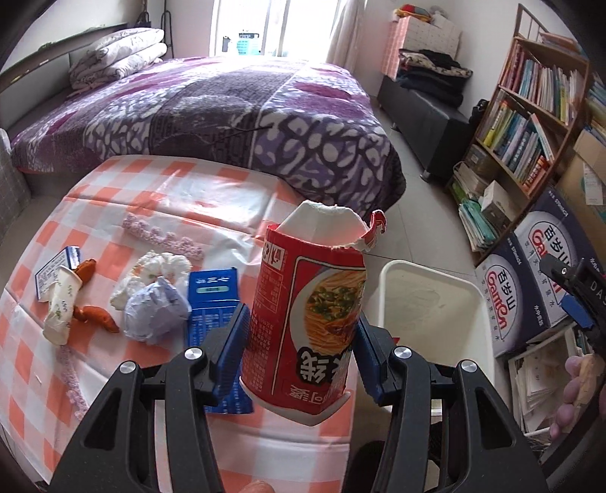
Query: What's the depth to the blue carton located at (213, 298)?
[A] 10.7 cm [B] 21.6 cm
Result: B
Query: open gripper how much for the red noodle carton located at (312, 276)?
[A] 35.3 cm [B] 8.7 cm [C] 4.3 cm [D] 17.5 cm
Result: C
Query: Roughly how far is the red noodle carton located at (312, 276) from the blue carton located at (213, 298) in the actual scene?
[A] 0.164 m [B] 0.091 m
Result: A
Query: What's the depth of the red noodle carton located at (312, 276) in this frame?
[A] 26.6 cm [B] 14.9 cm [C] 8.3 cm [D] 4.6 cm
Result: C
